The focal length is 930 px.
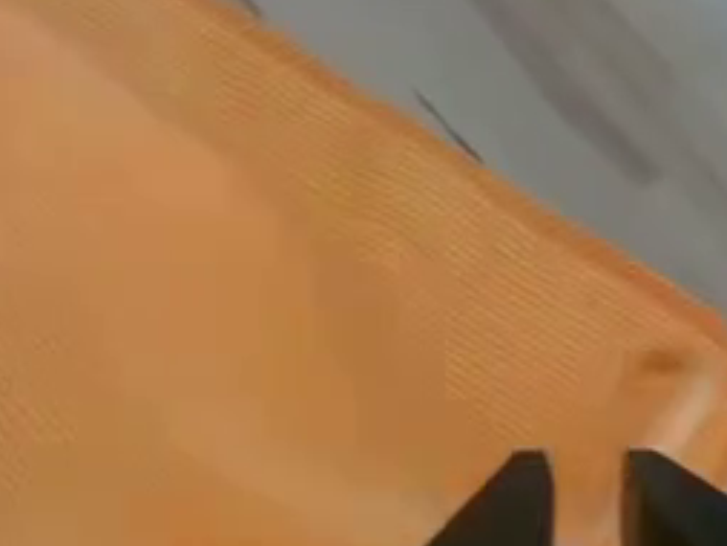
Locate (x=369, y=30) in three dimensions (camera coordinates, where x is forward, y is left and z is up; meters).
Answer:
(0.220, -0.002, 0.056)

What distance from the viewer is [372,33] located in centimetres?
22.0

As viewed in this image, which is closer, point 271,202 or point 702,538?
point 702,538

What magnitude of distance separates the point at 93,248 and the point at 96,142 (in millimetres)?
24

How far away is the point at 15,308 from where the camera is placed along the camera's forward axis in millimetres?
206

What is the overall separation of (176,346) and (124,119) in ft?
0.17

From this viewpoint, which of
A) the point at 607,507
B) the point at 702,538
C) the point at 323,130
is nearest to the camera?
the point at 702,538

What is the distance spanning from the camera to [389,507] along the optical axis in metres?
0.19

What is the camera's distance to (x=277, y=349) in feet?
0.67

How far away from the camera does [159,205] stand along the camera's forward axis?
0.21 meters

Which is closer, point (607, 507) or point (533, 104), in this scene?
point (607, 507)

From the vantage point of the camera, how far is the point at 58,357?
0.668 feet

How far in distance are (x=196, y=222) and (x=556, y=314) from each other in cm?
8.1

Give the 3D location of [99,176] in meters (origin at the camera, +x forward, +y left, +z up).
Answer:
(0.213, 0.056, 0.021)

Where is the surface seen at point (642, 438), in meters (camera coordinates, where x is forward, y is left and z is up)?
(0.195, -0.060, -0.036)

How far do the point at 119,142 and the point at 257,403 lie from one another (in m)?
0.07

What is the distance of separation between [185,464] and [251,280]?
0.134 feet

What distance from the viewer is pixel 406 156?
0.21 metres

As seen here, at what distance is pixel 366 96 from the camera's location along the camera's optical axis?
0.22 meters

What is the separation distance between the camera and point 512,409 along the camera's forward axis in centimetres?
19.8

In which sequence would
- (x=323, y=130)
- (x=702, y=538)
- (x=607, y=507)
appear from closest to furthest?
(x=702, y=538) < (x=607, y=507) < (x=323, y=130)

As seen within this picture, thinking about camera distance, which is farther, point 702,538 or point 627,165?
point 627,165
